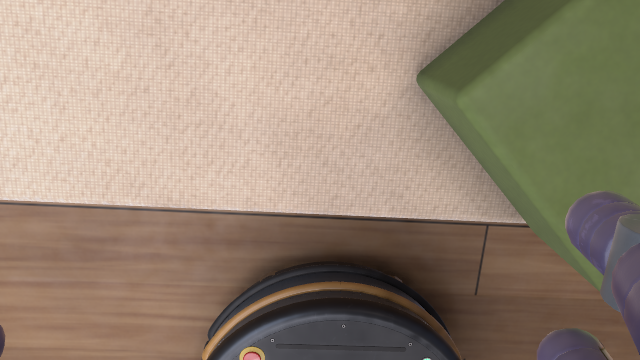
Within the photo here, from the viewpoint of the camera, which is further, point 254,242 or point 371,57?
point 254,242

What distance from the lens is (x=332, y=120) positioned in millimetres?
397

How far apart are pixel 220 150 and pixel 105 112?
8.7cm

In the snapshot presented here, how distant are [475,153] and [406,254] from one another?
2.871 feet

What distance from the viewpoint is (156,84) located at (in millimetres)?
383

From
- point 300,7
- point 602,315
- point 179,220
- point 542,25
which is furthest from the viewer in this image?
point 602,315

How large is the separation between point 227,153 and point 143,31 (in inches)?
4.09

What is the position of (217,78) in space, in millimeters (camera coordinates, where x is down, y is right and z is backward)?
(-73, -74, -384)

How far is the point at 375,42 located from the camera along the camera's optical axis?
382mm

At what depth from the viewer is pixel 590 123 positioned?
11.57 inches

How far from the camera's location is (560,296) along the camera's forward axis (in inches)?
50.66

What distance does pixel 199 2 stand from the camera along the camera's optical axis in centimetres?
36.8

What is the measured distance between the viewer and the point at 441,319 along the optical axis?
3.863ft

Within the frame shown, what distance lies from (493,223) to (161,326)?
0.81 meters

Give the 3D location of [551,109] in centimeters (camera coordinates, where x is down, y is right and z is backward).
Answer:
(-3.9, 12.7, -29.0)

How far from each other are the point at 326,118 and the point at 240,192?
3.46 inches

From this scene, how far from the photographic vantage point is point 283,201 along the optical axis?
414 millimetres

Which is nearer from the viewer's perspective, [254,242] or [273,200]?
[273,200]

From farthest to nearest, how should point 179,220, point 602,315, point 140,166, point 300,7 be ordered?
point 602,315 > point 179,220 > point 140,166 > point 300,7

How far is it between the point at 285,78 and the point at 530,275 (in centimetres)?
106.9

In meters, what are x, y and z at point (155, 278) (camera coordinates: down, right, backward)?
(0.226, -0.377, -1.216)

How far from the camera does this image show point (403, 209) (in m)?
0.42

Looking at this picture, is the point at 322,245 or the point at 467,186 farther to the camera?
the point at 322,245
